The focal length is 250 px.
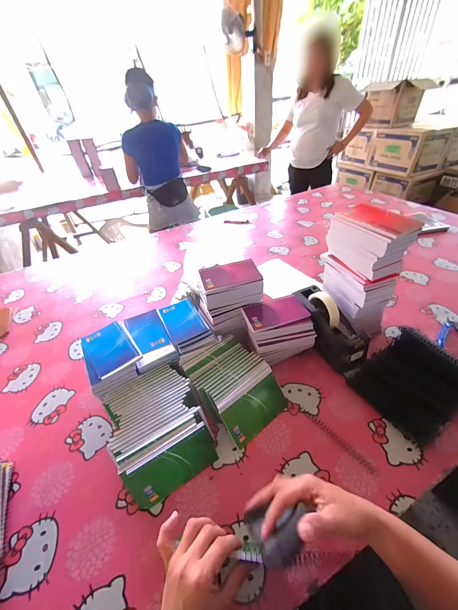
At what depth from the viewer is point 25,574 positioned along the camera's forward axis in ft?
1.140

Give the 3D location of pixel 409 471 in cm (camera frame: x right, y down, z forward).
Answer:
(29.5, 27.2, 40.3)

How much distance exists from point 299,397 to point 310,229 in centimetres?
79.0

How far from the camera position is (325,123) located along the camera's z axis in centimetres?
184.3

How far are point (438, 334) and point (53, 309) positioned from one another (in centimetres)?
109.5

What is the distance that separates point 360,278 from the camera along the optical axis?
50.8 centimetres

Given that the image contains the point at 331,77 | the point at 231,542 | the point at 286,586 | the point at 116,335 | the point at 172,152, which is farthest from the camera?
the point at 331,77

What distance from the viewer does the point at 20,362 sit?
2.088 feet

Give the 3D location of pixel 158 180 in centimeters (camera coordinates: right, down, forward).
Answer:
(-48.8, -86.6, 171.8)

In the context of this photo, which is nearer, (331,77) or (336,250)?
(336,250)

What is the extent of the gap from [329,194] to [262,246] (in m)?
0.685

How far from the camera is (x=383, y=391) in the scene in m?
0.492

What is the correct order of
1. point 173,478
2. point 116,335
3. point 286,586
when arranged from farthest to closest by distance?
point 116,335 > point 173,478 > point 286,586

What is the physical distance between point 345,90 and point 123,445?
2356mm

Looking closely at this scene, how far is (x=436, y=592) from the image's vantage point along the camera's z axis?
251 mm

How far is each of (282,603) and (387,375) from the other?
0.394 m

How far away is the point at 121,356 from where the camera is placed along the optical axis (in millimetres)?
493

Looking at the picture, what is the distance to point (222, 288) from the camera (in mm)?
533

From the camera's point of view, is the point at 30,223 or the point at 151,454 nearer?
the point at 151,454

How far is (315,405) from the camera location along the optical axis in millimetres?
494

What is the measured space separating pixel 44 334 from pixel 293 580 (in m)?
0.777

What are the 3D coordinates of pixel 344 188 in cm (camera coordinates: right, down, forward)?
(66.1, -66.8, 141.6)

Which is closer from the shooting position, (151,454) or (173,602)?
(173,602)
